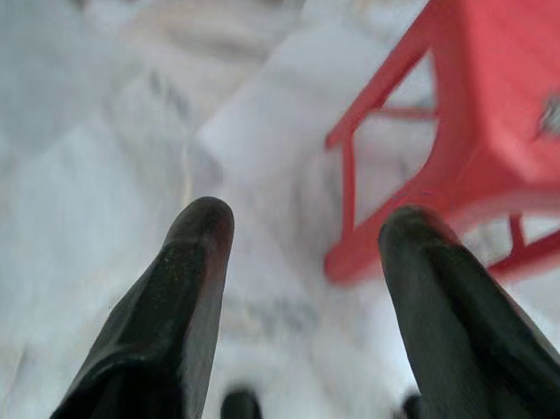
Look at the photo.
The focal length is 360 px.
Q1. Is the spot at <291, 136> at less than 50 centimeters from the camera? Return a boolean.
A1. false

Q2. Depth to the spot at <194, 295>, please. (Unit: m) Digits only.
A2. 0.061

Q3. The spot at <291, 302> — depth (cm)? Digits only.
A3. 68.5

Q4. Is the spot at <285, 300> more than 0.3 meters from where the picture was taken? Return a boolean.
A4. true

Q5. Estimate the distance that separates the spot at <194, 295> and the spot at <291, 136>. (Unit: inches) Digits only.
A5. 30.3

